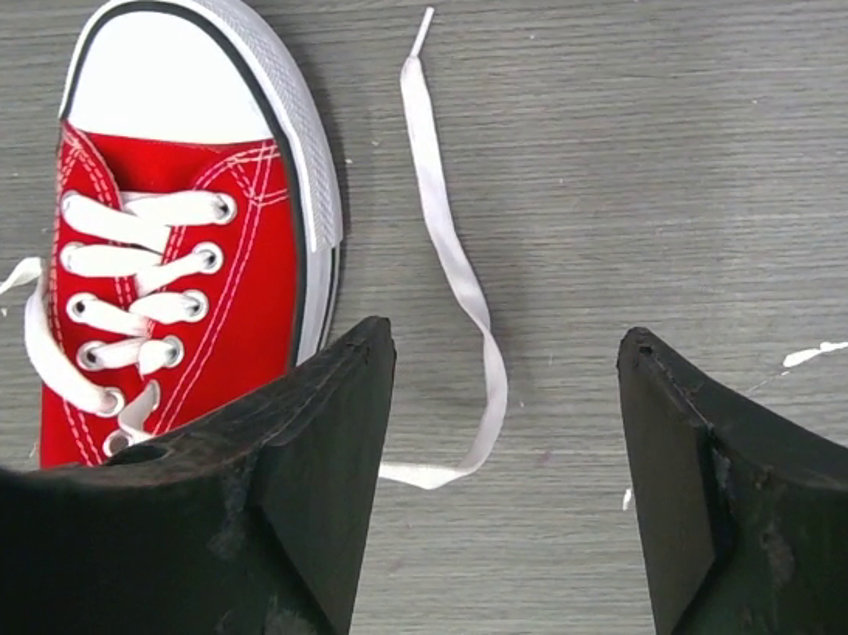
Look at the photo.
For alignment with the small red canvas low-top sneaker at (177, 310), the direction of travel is left.
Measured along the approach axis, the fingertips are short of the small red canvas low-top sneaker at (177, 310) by 38 mm.
